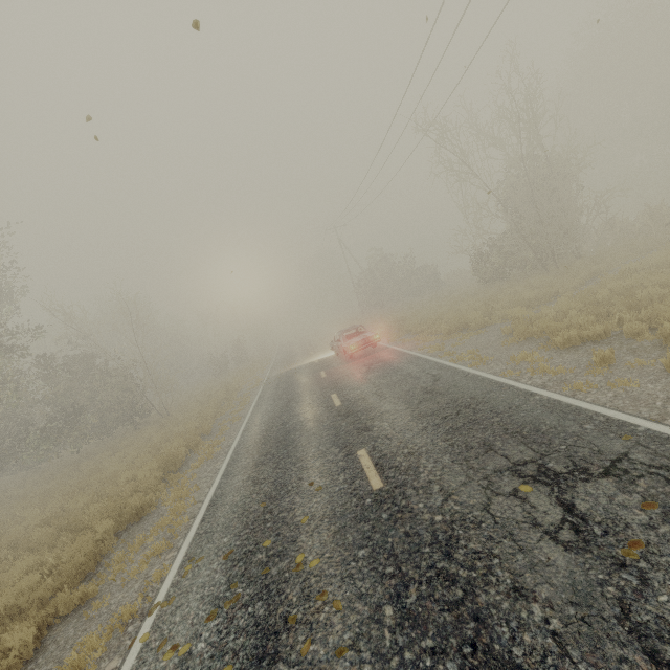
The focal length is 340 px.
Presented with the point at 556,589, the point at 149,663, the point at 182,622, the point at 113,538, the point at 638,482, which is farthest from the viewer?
the point at 113,538

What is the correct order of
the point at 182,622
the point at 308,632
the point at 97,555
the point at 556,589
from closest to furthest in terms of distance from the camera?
the point at 556,589 → the point at 308,632 → the point at 182,622 → the point at 97,555

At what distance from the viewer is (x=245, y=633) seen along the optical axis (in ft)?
12.1

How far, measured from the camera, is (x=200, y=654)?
3688 millimetres

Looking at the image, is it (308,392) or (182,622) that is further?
(308,392)

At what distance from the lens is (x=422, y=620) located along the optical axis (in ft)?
9.98

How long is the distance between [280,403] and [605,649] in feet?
39.7

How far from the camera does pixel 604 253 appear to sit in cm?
1745

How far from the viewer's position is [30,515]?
11.5 metres

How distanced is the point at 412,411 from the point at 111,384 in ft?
72.5

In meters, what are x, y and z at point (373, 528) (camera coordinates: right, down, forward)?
(0.51, 2.57, 4.45)

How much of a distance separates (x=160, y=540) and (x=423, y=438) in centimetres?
587

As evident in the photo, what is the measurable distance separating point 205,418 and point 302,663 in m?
15.2

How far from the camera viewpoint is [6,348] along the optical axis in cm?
1589

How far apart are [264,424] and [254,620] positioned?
8018 mm

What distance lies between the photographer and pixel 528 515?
12.2 feet

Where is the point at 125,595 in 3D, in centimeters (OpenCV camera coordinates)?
(-356, 441, 568)

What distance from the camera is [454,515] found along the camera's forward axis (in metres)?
4.11

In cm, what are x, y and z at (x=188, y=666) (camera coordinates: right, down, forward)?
(-157, 357, 361)

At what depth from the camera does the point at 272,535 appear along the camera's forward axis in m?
5.22

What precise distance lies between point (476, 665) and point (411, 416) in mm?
4963

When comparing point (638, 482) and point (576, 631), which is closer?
point (576, 631)

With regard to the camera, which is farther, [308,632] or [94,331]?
[94,331]
